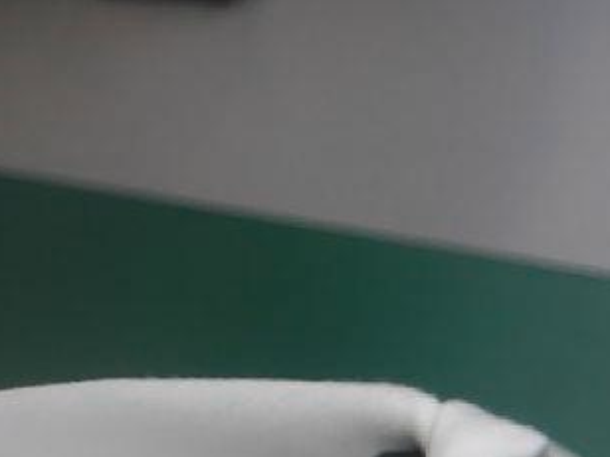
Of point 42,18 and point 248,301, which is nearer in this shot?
point 248,301

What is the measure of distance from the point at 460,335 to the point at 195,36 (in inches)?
66.73

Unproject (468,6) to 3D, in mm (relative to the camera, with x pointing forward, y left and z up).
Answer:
(2209, -369, 503)

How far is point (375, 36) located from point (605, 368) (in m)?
1.607

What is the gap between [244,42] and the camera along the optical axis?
2.242m

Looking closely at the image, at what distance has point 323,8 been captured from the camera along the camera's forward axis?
228.6cm

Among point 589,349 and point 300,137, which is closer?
point 589,349

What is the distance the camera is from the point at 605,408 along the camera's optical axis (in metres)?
0.645

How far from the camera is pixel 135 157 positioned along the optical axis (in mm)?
2027

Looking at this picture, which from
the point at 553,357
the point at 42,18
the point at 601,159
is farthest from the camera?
the point at 42,18

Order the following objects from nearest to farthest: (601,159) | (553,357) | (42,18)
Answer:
(553,357) < (601,159) < (42,18)

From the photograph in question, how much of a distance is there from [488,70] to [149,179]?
0.730 m

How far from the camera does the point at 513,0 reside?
220.2 cm

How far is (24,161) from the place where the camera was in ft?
6.782

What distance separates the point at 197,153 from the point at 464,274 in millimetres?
1324

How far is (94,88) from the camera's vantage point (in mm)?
2201

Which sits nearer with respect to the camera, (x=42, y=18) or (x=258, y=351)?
(x=258, y=351)

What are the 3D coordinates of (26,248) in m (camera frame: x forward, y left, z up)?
(0.820, 0.219, -0.017)

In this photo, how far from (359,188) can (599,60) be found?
1.991 ft

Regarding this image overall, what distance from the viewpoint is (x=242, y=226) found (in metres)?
0.807

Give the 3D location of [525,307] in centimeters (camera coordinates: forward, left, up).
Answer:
(71.2, -16.3, -5.9)

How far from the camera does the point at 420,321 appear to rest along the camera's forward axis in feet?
2.350
